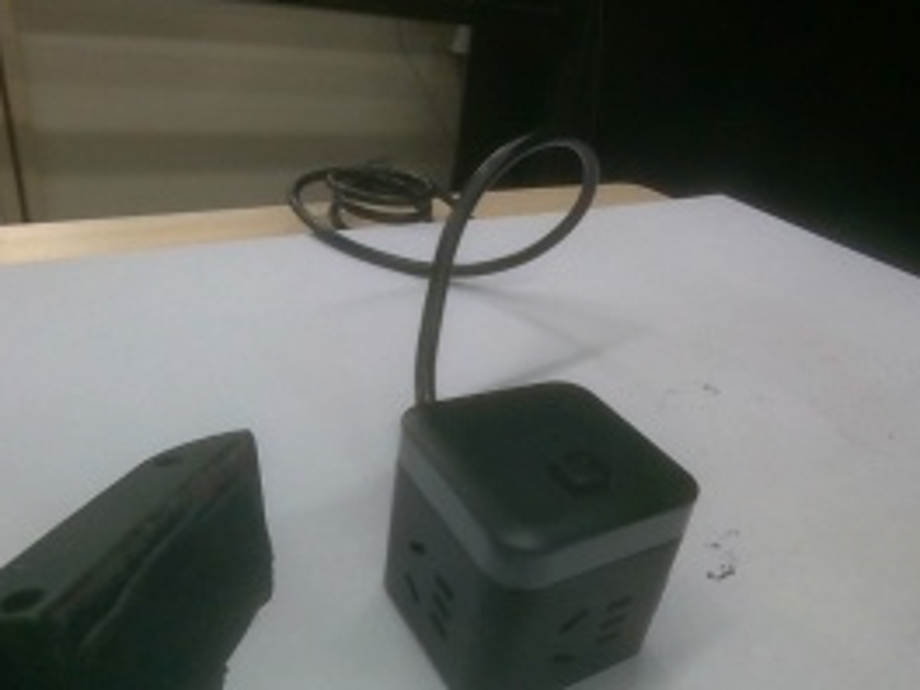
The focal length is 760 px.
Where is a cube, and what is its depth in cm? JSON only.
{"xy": [541, 534], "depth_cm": 16.0}
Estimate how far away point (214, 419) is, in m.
0.268
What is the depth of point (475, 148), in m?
1.695
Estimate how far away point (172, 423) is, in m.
0.261
